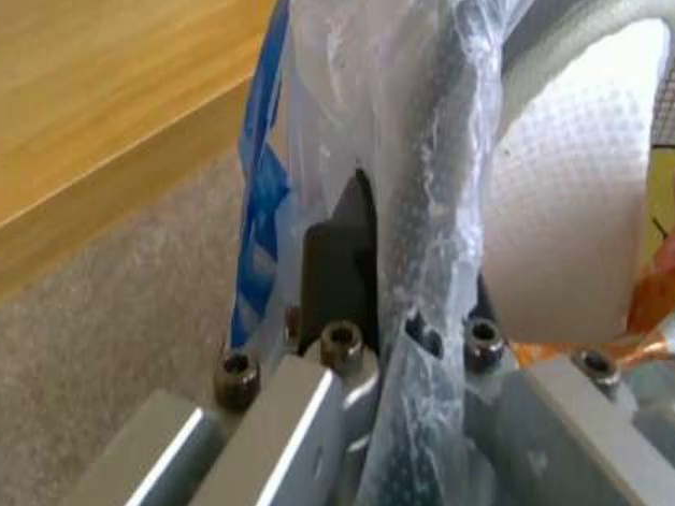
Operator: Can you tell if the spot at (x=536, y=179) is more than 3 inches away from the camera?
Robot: Yes
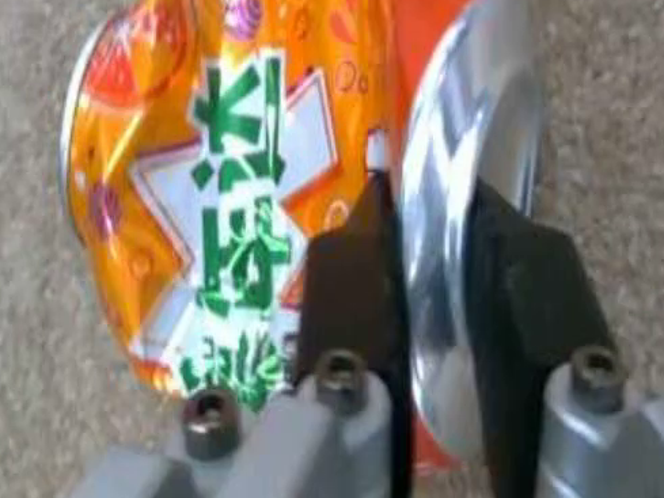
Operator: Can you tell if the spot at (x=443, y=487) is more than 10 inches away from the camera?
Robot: No
